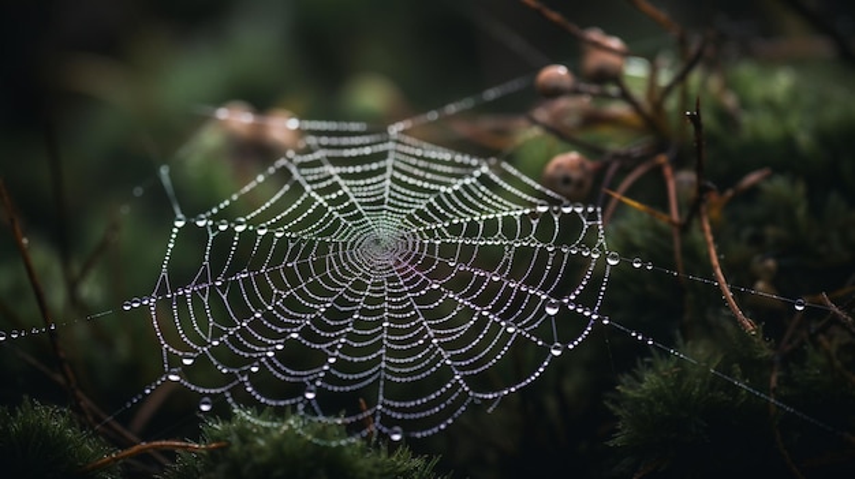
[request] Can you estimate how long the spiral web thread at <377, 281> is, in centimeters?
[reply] 14.4 cm
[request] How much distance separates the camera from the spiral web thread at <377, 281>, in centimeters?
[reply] 34.8 cm
